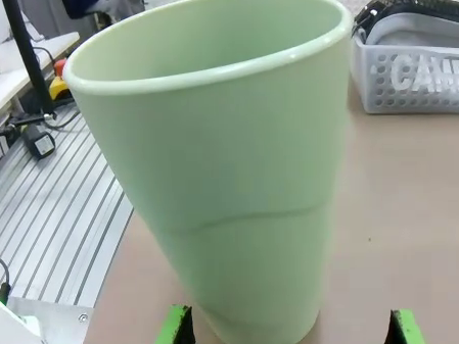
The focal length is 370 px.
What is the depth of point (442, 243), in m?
0.229
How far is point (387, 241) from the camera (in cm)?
23.6
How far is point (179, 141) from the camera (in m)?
0.081
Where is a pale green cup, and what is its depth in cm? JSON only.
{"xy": [217, 153], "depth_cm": 8.5}
